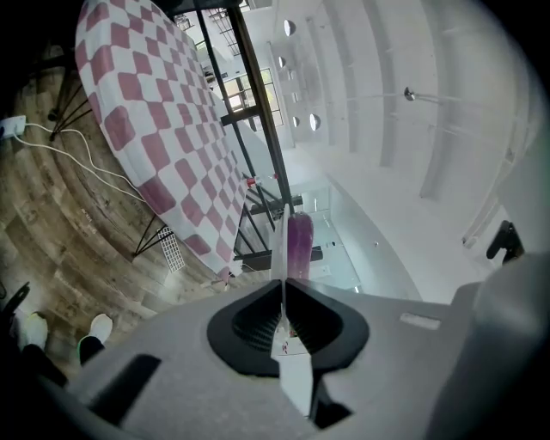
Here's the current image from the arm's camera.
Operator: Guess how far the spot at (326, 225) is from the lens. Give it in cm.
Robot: ~456.5 centimeters.
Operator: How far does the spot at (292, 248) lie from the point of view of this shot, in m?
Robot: ~0.131 meters.
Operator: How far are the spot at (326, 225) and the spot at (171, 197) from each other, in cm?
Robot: ~478.0 centimeters.
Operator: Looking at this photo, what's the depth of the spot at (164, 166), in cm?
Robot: ~25.2 centimeters.
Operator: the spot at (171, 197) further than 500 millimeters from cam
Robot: No.
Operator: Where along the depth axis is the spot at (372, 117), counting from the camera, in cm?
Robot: ~243.0 centimeters.
